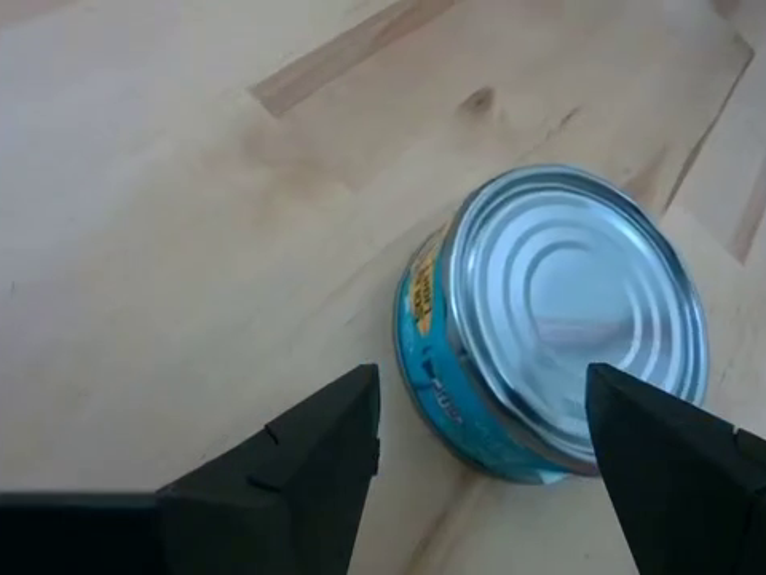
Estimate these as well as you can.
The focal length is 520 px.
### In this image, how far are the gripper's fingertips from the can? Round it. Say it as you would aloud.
three centimetres

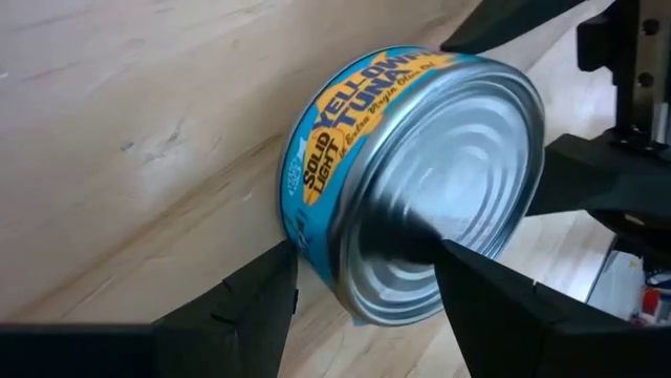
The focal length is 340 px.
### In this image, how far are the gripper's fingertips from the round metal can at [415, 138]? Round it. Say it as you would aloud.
four centimetres

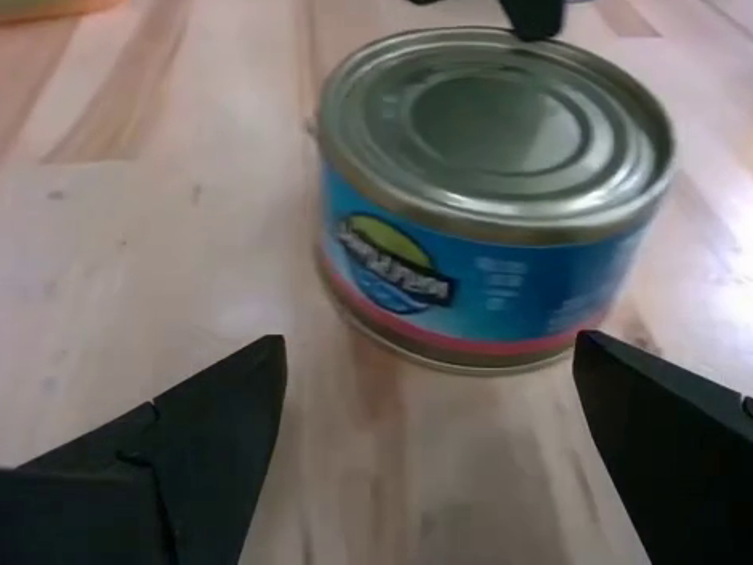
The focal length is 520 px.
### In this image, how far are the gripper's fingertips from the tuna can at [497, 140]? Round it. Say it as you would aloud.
five centimetres

